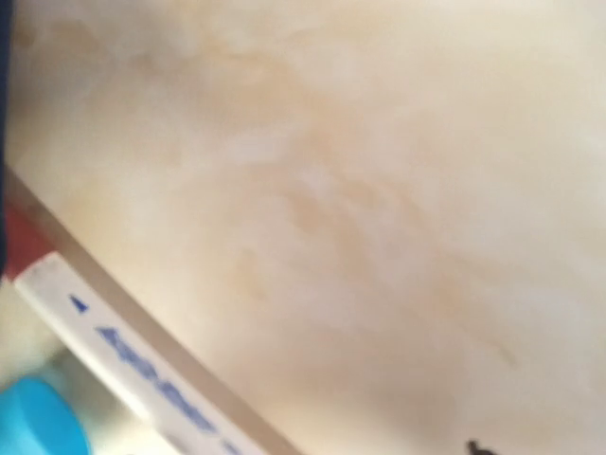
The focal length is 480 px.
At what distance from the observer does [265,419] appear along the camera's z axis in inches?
4.34

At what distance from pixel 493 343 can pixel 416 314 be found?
0.019 meters

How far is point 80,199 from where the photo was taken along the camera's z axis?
0.109 meters

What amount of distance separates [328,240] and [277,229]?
0.037 ft

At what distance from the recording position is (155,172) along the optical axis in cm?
10.6

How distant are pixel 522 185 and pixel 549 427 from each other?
0.059m

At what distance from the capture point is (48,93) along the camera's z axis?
0.107 meters

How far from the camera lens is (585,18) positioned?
0.093m

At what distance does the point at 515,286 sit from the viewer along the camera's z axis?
10.1 cm

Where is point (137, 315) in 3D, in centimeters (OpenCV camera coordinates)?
(-3.8, 2.0, 10.9)

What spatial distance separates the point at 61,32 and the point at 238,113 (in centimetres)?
5.0

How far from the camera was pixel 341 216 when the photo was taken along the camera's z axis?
10.4 cm

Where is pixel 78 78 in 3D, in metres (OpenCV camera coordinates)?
(-0.052, -0.035, 0.106)

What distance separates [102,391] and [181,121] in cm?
6.9

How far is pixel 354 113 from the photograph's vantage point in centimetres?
10.0

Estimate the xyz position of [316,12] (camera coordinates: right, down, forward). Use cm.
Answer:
(0.4, -4.6, 9.8)

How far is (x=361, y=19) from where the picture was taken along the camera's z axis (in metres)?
0.098

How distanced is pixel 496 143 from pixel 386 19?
1.39 inches
